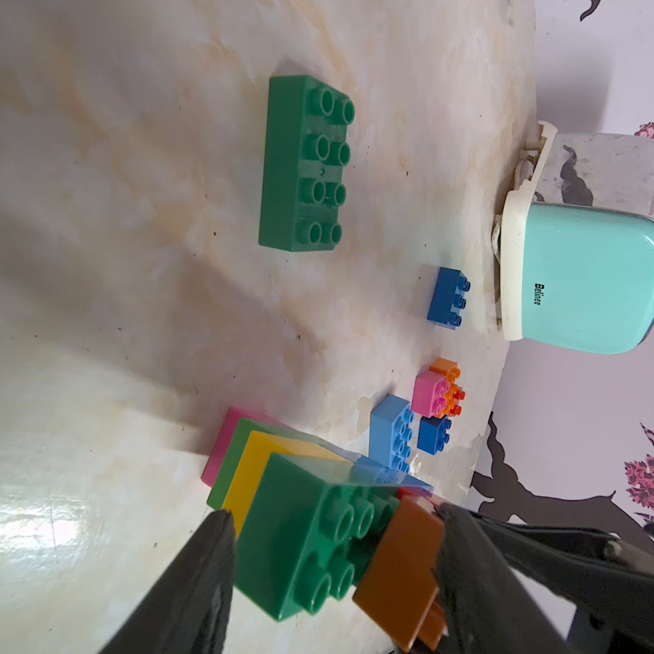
fingertips to the loose green oblong brick seen at x=303, y=165 under 270 mm? Reply YES or NO.
Answer:
YES
Is my end effector aligned on the brown square brick seen at x=403, y=572 inside 20 mm? Reply YES or NO.
Answer:
NO
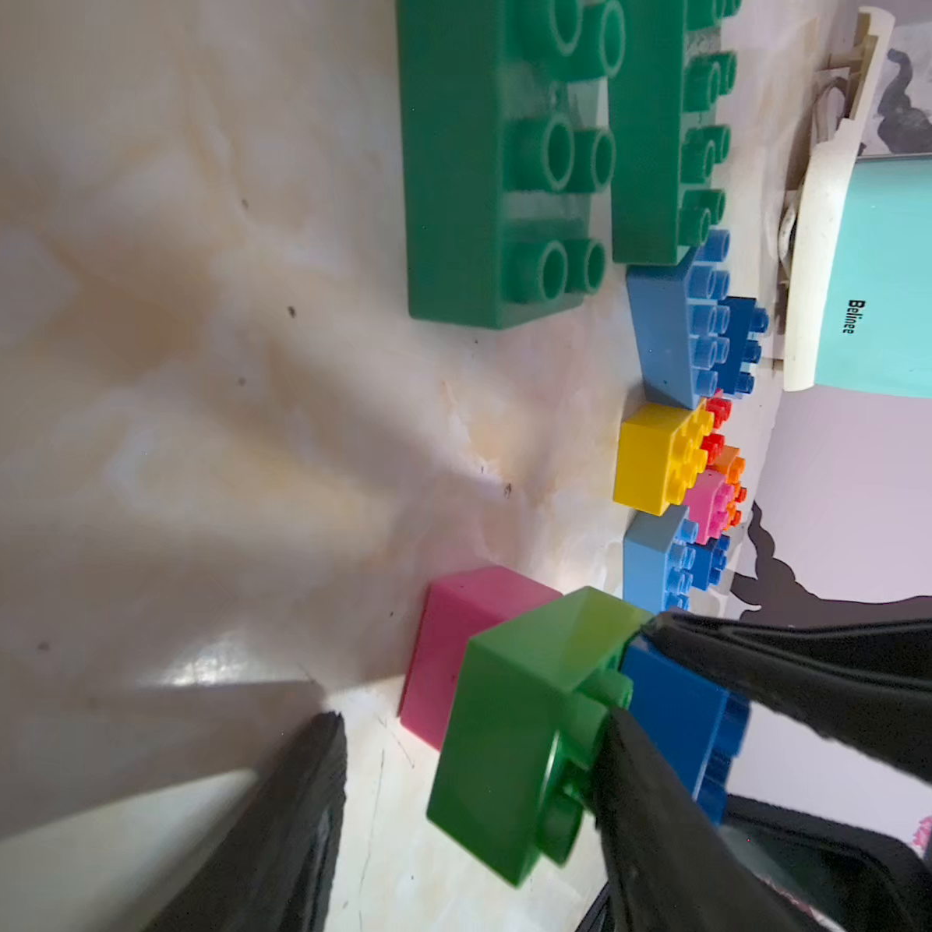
fingertips to the green brick seen at x=519, y=730 under 32 mm? Reply YES or NO.
Answer:
YES
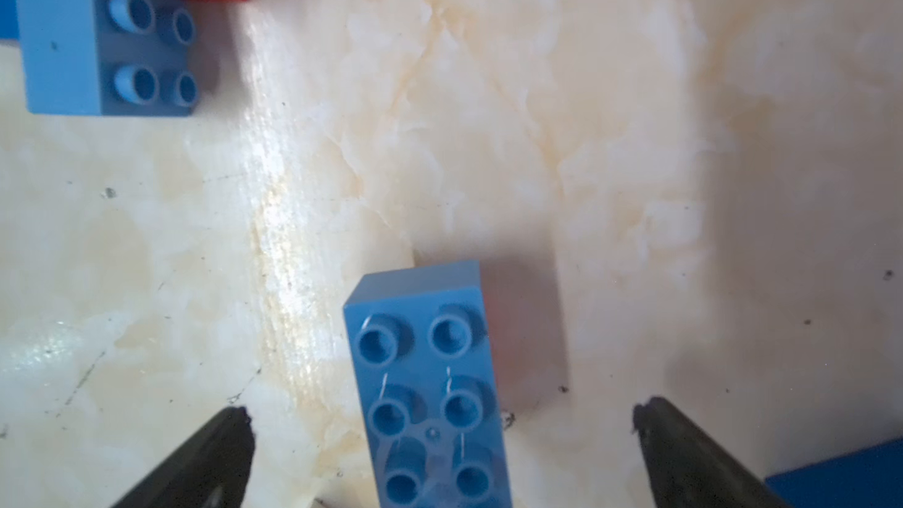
fingertips to the light-blue eight-stud brick seen at x=427, y=450 under 20 mm? Reply YES or NO.
Answer:
YES
